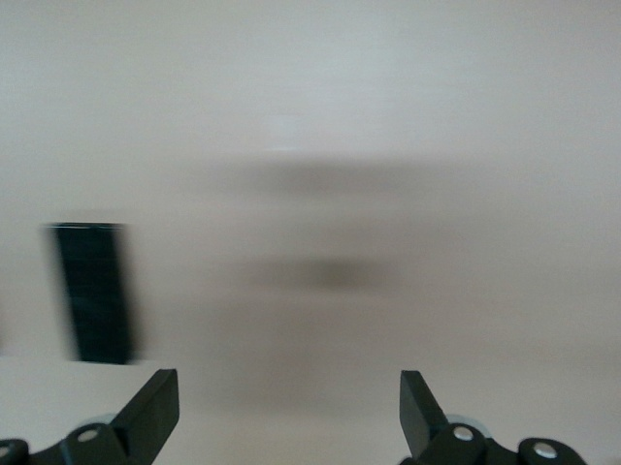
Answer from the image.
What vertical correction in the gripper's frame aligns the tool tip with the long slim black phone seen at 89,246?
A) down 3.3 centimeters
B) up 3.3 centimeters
B
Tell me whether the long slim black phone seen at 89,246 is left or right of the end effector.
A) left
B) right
A
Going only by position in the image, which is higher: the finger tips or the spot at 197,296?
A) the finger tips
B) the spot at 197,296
B
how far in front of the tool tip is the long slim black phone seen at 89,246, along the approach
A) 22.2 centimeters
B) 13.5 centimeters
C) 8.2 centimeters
A
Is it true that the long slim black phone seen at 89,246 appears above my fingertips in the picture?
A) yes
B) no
A
